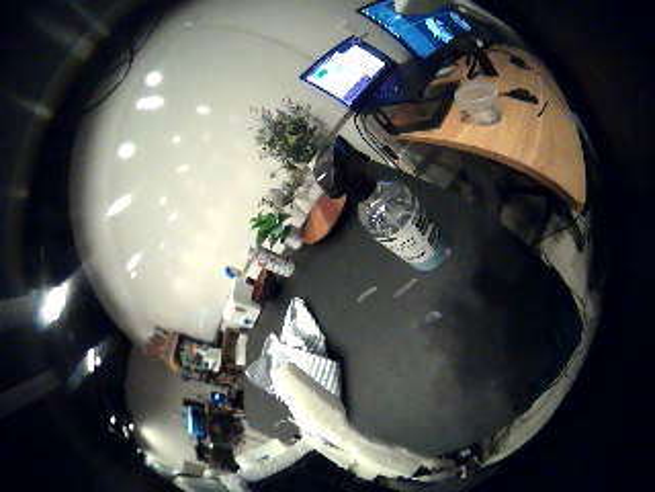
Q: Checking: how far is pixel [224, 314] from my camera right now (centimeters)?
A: 71.5 cm
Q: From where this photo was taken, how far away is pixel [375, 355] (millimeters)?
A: 218 mm
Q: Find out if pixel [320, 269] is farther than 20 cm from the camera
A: Yes
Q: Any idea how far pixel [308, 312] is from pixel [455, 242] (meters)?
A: 0.375 m
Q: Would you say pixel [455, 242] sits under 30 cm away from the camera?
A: Yes
